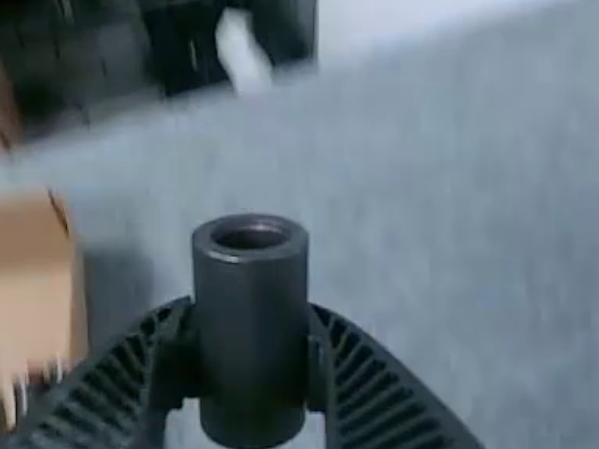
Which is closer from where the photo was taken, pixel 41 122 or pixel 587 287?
pixel 587 287

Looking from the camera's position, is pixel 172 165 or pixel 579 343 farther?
pixel 172 165

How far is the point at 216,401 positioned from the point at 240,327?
0.051ft

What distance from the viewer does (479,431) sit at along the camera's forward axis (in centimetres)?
38.0

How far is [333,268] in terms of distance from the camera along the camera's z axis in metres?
0.43

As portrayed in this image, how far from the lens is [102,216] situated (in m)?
0.46

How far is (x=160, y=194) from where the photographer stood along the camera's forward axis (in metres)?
0.47

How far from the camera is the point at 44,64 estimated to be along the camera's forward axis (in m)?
1.52

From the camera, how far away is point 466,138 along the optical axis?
18.69 inches

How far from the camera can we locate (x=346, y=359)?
0.12m

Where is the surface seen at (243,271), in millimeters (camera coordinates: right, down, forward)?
(-9, 8, 117)

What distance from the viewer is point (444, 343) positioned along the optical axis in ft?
1.33

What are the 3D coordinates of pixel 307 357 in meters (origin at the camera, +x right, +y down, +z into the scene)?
(0.001, 0.024, 0.127)

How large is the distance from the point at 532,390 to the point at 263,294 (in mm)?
310

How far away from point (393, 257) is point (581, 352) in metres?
0.12

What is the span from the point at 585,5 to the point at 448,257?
23.8cm

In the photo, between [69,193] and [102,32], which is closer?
[69,193]

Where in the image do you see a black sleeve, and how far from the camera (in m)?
(251,287), 0.118 m
